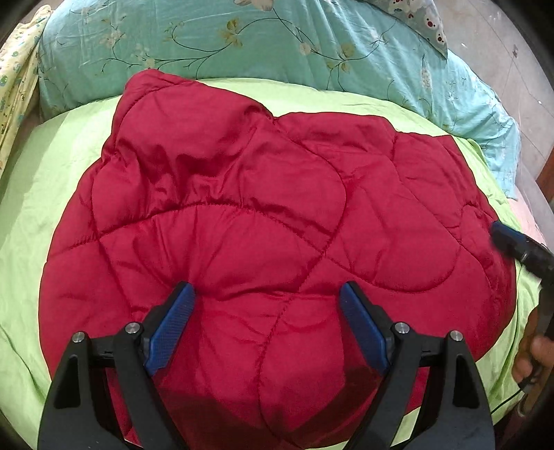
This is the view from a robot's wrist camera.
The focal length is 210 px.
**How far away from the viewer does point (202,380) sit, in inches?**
3.4 in

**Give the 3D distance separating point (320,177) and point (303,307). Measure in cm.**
8.5 cm

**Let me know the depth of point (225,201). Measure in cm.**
13.1 cm

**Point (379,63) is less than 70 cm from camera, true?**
Yes

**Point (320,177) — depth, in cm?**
14.1 cm

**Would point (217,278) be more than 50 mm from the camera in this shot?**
Yes

